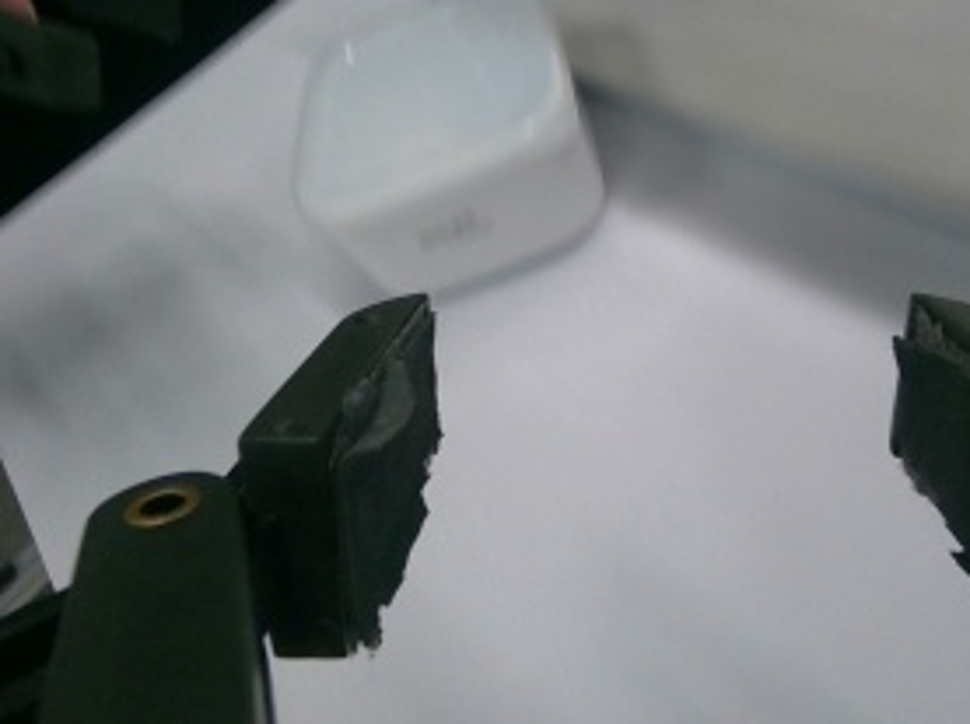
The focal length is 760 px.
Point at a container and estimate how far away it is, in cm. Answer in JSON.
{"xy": [446, 162], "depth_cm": 26.3}
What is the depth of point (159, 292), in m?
0.385
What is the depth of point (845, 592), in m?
0.206
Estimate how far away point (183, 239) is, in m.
0.406
